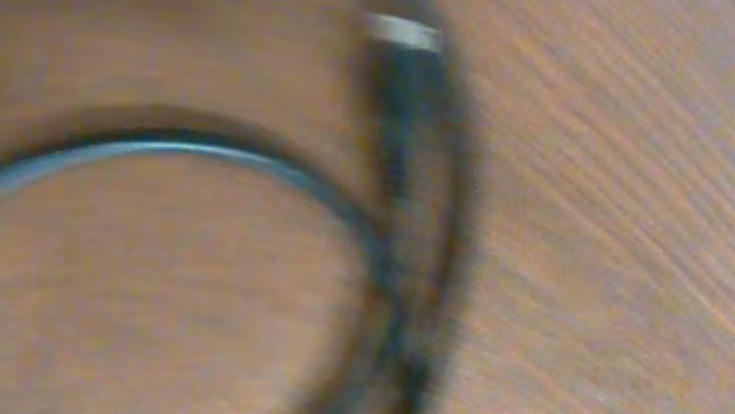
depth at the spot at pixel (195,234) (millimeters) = 156
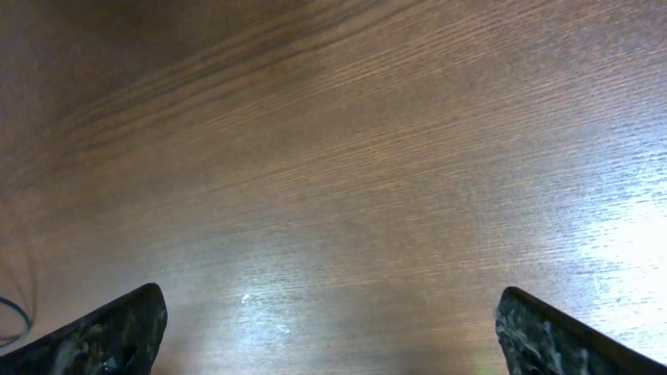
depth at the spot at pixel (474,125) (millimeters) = 214
